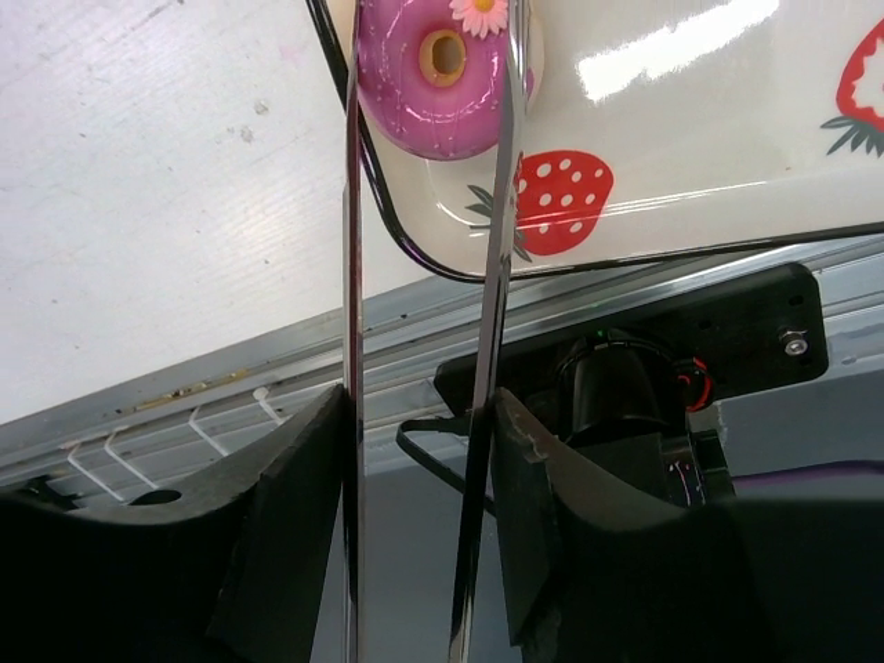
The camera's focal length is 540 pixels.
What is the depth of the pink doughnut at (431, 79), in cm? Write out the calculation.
True size ≈ 4.0 cm
Opposite edges: (359, 80), (503, 80)
Size in pixels = 503 - 359 = 144 px
Depth = focal length · true size / size in pixels = 540 · 4.0 / 144 = 15.0 cm
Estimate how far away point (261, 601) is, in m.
0.06
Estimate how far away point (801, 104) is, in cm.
20.3
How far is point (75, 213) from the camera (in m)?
0.29
